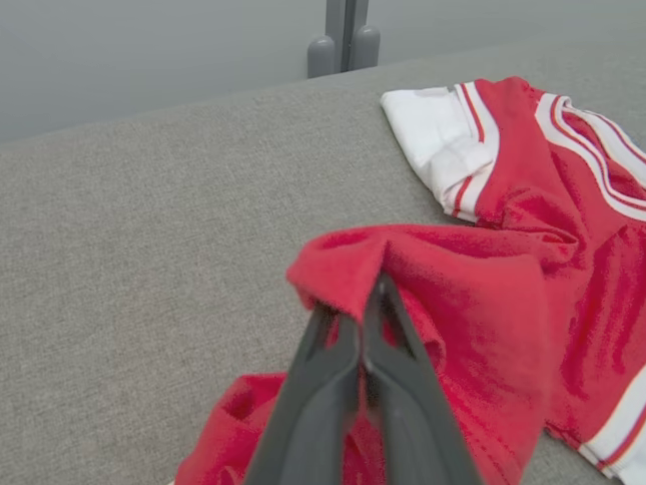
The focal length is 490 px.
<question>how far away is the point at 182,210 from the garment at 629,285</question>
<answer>24.9 centimetres</answer>
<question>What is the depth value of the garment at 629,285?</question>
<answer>24.9 centimetres</answer>
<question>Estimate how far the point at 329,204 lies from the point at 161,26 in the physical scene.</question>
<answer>37.9 centimetres</answer>
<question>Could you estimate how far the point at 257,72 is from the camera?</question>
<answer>64.2 centimetres</answer>
